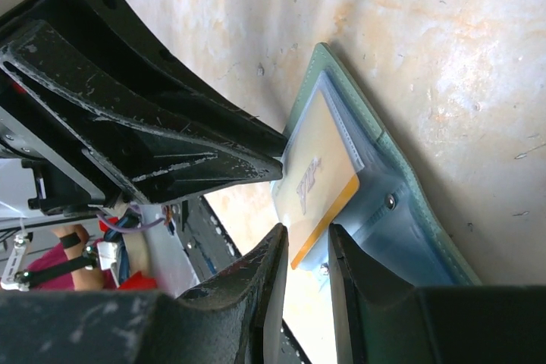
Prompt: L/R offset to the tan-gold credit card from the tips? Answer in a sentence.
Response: Seen from the wrist camera, the tan-gold credit card is offset from the fingertips by 0.3 cm right.

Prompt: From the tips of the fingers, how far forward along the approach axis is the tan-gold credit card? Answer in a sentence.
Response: The axial distance from the jaws to the tan-gold credit card is 1.8 cm.

